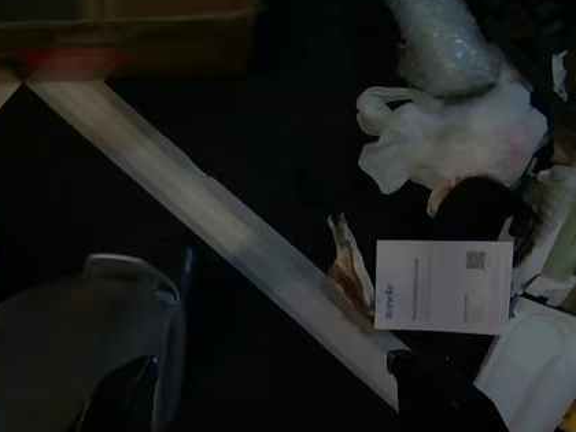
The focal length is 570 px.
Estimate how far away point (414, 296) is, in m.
0.63
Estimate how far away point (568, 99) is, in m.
0.57
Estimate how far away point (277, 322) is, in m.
0.66
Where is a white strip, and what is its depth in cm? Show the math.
Position in the image: (199, 200)
Endpoints: (211, 247), (246, 208)
Apparent span = √((246 - 211)² + (247 - 208)²) = 52 px
Real span ≈ 6.0 cm
Distance from the camera = focal length · real span / apparent span = 570 · 6.0 / 52 = 65.8 cm
